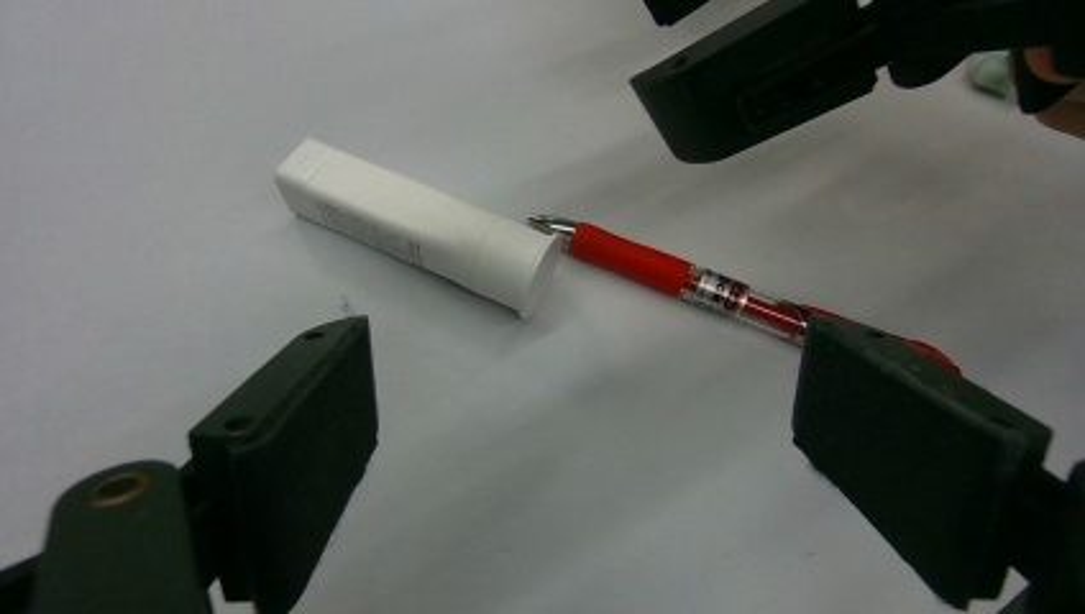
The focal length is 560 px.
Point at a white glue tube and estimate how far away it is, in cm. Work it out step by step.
Pixel: (390, 211)
Edge pixels: (284, 161), (549, 281)
Apparent size = √((549 - 284)² + (281 - 161)²) = 291 px
Actual size ≈ 9.1 cm
Distance from the camera = focal length × actual size / apparent size = 560 × 9.1 / 291 = 17.5 cm
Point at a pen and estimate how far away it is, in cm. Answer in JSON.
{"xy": [664, 272], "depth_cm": 17.8}
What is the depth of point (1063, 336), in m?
0.189
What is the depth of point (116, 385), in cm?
15.2
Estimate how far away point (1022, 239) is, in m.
0.209
